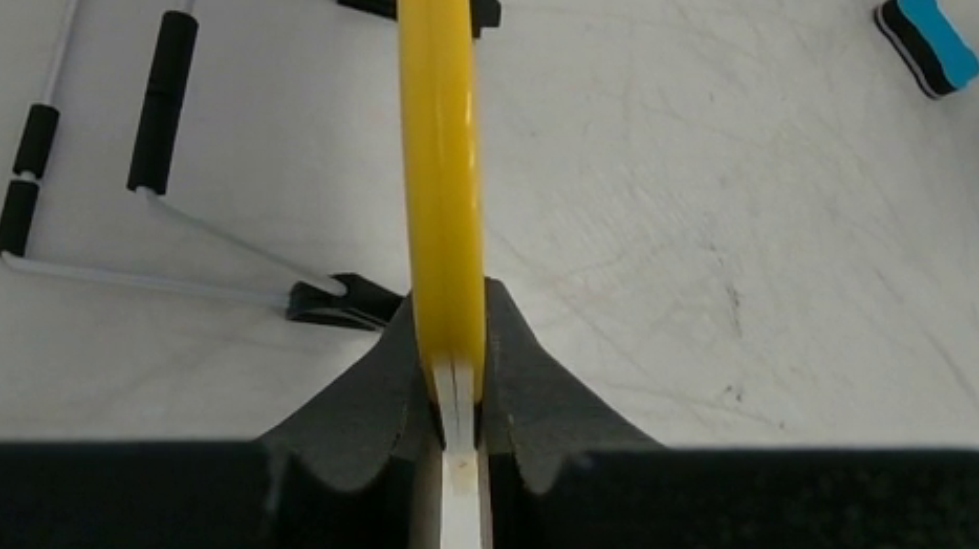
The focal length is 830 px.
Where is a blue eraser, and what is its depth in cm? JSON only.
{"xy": [912, 22], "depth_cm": 50.9}
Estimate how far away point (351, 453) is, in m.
0.075
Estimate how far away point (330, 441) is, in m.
0.078
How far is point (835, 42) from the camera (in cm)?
50.3
